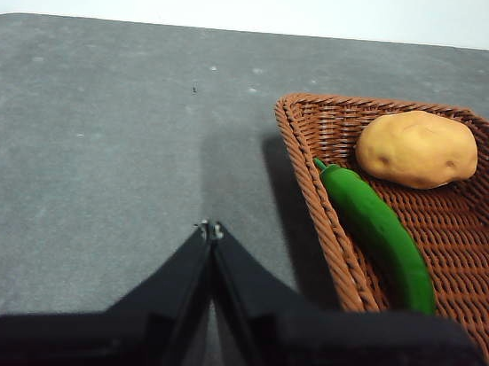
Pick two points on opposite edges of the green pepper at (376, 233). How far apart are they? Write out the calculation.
Actual size ≈ 3.0 cm
Edges: (359, 244), (399, 221)
Size in pixels = sqrt((399 - 359)^2 + (244 - 221)^2) = 46 px
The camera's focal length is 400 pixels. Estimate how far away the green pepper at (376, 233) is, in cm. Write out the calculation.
Depth = focal length * actual size / size in pixels = 400 * 3.0 / 46 = 26.1 cm
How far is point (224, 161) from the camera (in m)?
0.374
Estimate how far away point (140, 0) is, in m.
0.706
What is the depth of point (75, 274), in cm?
25.2
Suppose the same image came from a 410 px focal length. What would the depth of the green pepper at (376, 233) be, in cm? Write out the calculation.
Depth = focal length * actual size / size in pixels = 410 * 3.0 / 46 = 26.7 cm
